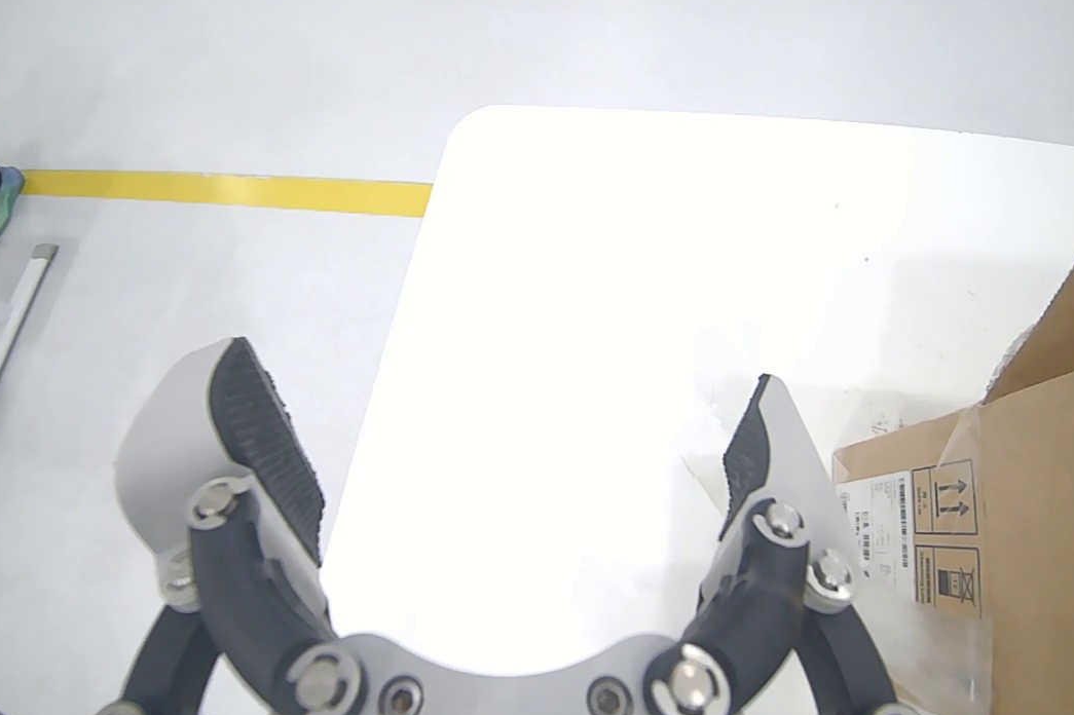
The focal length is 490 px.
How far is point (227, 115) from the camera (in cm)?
143.9
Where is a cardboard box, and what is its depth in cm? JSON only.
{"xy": [1043, 510], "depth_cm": 15.1}
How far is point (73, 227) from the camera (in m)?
1.400
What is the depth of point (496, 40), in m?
1.365
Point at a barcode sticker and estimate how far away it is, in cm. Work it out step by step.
Location: (874, 502)
Edge pixels: (874, 478), (878, 579)
Size in pixels = sqrt((878 - 874)^2 + (579 - 478)^2) = 101 px
Real size: about 5.7 cm
Distance from the camera = focal length * real size / size in pixels = 490 * 5.7 / 101 = 27.7 cm
